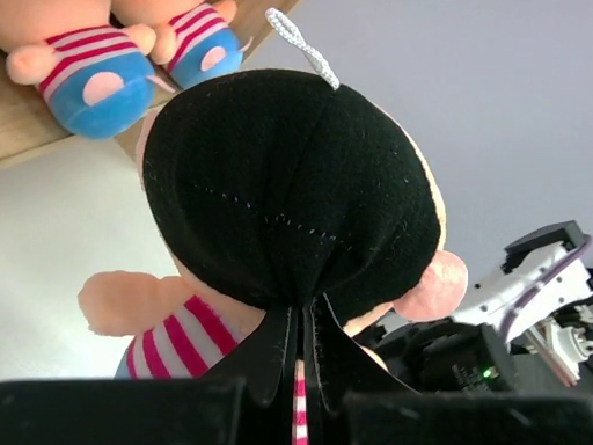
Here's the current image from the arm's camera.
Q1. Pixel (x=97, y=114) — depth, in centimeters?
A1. 33.8 centimeters

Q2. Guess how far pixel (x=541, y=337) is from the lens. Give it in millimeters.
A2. 1330 millimeters

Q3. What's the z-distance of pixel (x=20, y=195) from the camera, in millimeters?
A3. 536 millimeters

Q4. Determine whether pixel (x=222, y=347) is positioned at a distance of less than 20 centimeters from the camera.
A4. yes

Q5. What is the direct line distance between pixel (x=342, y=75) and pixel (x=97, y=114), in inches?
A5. 21.6 inches

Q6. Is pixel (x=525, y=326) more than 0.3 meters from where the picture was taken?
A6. yes

